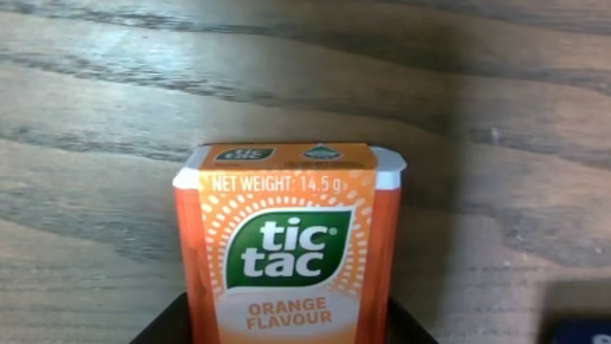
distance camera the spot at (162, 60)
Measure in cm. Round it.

8

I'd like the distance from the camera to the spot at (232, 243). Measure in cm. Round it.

8

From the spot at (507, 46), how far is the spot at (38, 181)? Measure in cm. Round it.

9

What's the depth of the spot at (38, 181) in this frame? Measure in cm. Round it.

9

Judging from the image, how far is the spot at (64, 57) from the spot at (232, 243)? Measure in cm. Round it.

5

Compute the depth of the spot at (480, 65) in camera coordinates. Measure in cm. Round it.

9

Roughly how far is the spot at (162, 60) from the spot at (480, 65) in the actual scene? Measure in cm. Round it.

6

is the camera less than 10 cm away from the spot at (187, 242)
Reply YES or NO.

YES.

